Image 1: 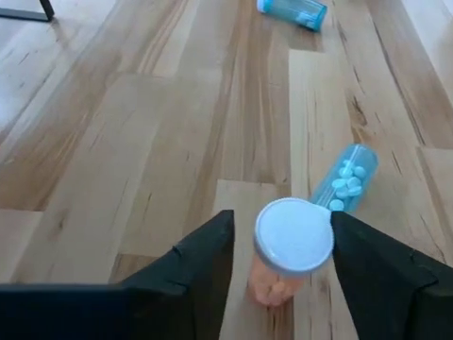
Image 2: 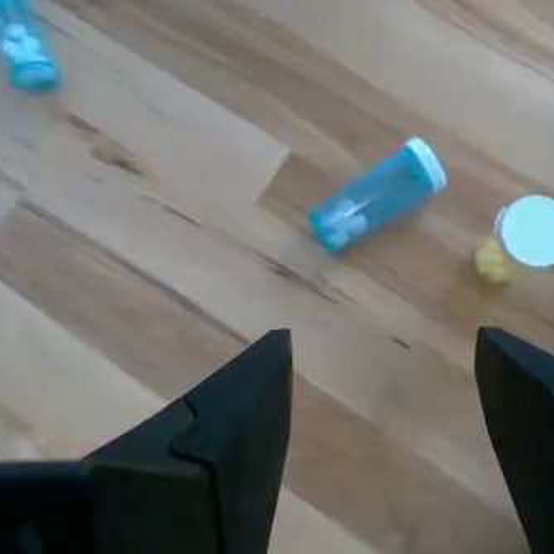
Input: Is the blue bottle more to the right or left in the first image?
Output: Right
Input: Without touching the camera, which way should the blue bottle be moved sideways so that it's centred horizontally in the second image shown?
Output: Left
